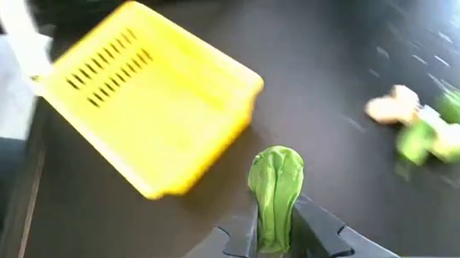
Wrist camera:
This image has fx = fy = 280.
the small green leaf/the yellow basket closer to camera: the small green leaf
the yellow basket - width: 0.15 m
